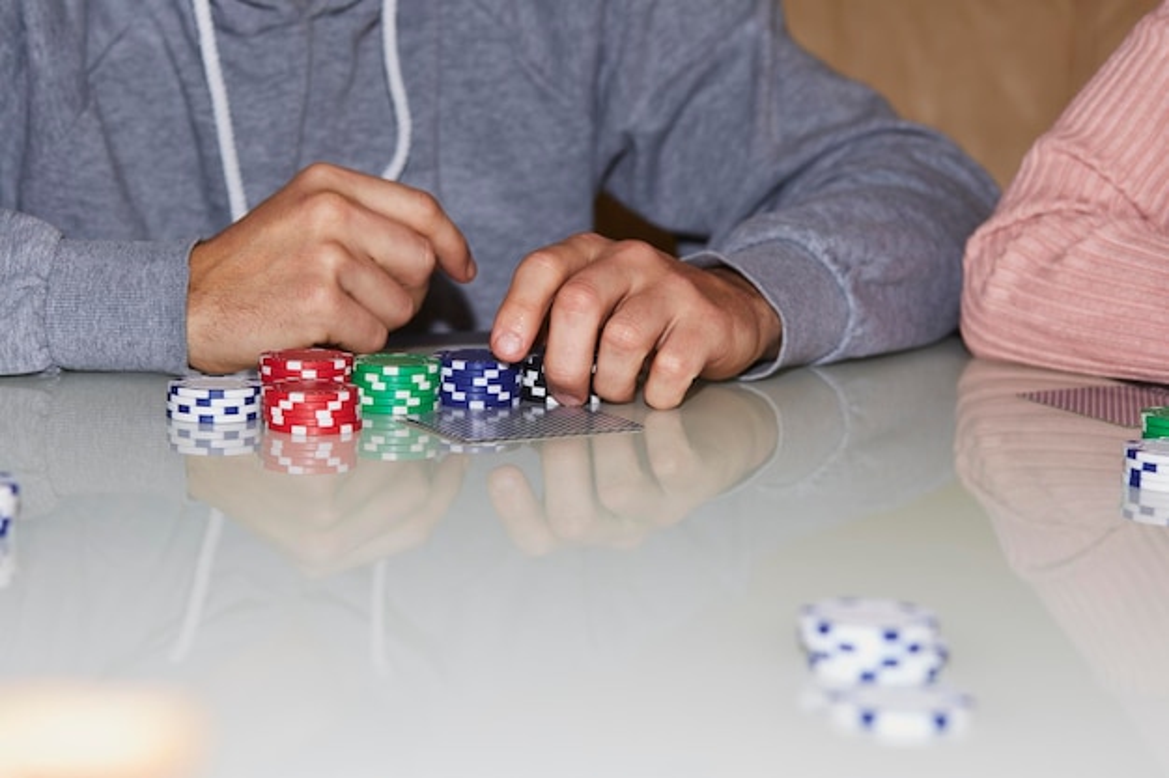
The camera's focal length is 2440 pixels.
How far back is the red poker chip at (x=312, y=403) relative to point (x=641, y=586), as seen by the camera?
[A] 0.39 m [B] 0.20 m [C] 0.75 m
B
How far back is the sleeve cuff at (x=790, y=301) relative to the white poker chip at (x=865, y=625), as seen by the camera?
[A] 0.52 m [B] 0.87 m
A
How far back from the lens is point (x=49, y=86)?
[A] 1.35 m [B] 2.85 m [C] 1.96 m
A
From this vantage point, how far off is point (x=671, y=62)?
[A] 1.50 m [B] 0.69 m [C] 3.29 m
A
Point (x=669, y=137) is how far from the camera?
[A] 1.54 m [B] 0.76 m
A
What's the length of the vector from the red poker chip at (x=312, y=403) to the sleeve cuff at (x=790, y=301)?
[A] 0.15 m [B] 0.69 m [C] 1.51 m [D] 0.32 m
D
